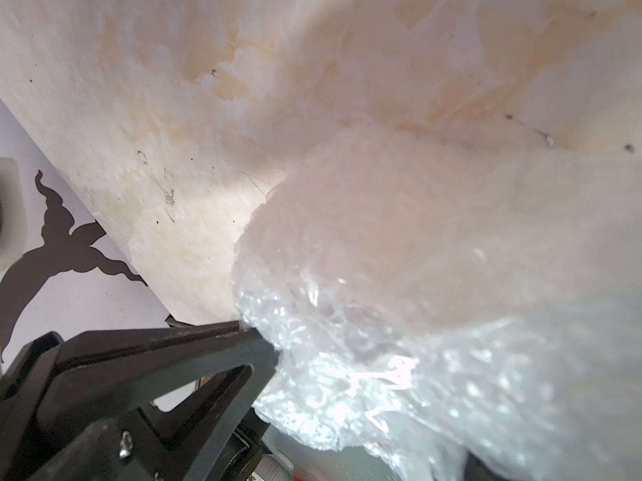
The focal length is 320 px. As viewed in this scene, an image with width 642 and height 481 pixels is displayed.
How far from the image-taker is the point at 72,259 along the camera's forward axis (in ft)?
1.663

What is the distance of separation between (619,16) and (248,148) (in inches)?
6.18

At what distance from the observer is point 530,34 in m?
0.104

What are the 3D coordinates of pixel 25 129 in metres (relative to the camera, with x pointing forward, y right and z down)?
(0.449, -0.463, -0.163)

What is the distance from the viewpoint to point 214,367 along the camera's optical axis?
4.38 inches

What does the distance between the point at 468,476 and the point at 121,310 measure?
2.076 feet

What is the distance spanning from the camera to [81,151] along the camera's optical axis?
358 millimetres

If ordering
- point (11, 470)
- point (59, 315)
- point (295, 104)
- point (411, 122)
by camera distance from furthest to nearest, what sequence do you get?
1. point (59, 315)
2. point (295, 104)
3. point (411, 122)
4. point (11, 470)

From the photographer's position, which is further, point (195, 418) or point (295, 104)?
point (295, 104)

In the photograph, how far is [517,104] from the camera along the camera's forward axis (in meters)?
0.115

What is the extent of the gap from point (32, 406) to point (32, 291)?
54.1 cm

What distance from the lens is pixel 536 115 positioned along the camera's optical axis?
114 mm

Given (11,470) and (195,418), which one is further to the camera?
(195,418)

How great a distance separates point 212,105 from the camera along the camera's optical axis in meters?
0.191

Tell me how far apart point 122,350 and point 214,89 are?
141 millimetres

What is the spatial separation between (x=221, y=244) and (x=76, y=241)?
0.407m

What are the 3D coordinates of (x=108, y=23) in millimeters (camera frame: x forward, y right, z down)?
(201, -142, -136)

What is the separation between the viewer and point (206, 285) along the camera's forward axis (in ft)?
1.202

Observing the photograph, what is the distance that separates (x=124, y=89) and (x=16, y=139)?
0.414 meters

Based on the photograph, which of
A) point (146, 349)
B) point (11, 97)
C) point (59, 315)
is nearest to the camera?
point (146, 349)

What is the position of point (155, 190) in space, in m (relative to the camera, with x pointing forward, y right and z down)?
(0.302, -0.166, -0.047)

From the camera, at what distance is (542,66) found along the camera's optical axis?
0.106 meters

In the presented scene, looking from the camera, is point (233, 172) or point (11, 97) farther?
point (11, 97)
